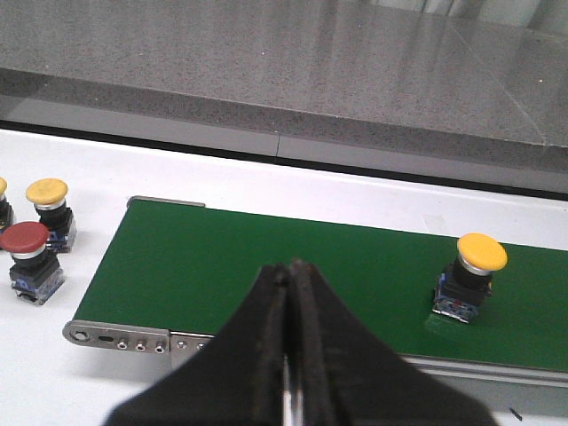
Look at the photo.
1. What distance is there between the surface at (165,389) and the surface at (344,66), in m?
~0.731 meters
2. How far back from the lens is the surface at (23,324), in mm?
Estimated at 399 millimeters.
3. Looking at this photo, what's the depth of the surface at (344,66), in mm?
742 millimeters, roughly.
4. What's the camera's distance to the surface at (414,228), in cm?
It's 58.1 centimeters away.
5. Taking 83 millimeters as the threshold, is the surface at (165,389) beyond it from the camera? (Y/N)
N.
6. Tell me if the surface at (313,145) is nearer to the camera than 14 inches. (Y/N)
N.
